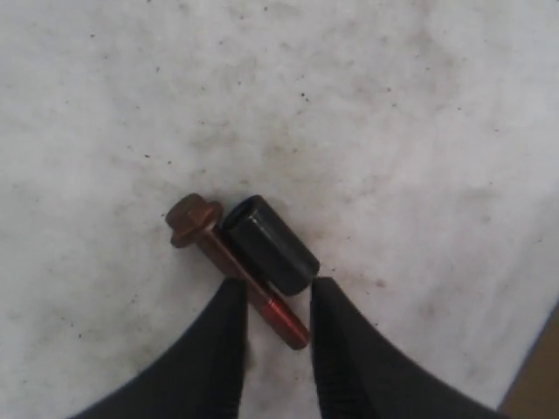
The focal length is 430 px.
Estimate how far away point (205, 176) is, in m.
0.147
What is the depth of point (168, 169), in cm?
14.4
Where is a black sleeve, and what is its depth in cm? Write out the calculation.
Location: (268, 244)
Endpoints: (235, 207), (306, 285)
Span in the image = √((306 - 235)² + (285 - 207)²) = 105 px
Physical span ≈ 3.6 cm
Depth = focal length · physical span / span in the image = 430 · 3.6 / 105 = 14.7 cm
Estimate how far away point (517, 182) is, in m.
0.163
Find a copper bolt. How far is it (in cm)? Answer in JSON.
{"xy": [228, 259], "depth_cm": 14.2}
